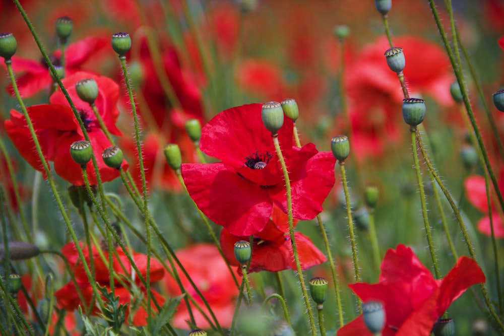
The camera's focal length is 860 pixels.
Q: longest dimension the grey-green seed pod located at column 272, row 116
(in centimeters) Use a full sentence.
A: Physically, the grey-green seed pod located at column 272, row 116 is about 1.6 centimeters in length.
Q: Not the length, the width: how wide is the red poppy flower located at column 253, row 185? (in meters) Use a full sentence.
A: A grasp on the red poppy flower located at column 253, row 185 requires a jaw opening of about 0.078 meters.
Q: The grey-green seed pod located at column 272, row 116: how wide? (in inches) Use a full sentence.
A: The grey-green seed pod located at column 272, row 116 measures 0.4 inches across.
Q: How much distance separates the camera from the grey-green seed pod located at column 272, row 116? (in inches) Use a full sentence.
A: From the viewpoint of this photo, the grey-green seed pod located at column 272, row 116 is 16.3 inches away.
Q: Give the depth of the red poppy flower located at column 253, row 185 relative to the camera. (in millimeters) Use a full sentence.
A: Looking through the camera, the red poppy flower located at column 253, row 185 is about 449 millimeters away.
